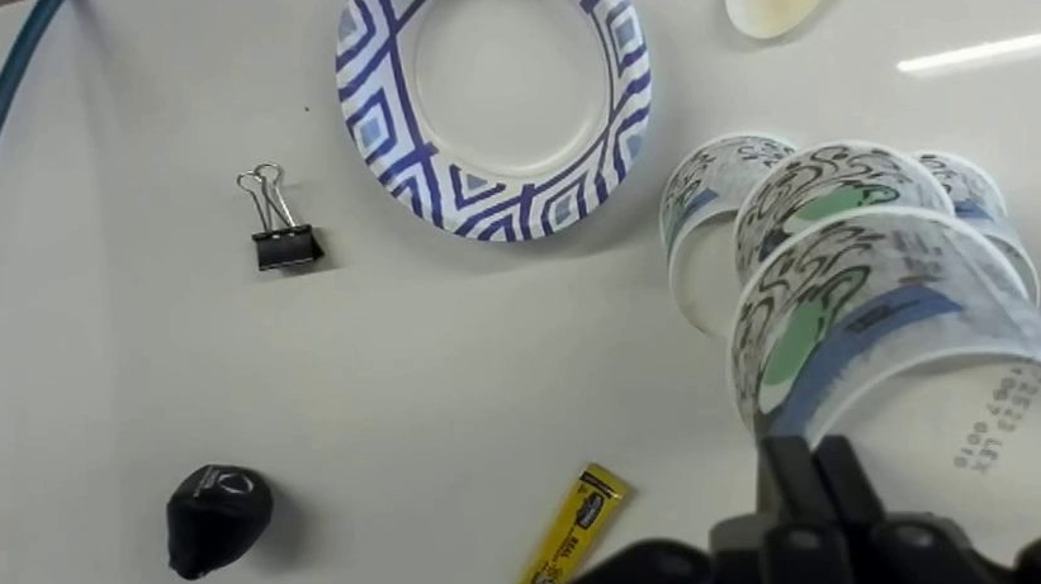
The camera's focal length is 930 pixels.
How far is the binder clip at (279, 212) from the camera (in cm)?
50.1
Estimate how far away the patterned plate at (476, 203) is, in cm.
44.4
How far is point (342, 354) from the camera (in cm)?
54.2
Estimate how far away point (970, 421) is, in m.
0.176
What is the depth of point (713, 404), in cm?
53.2
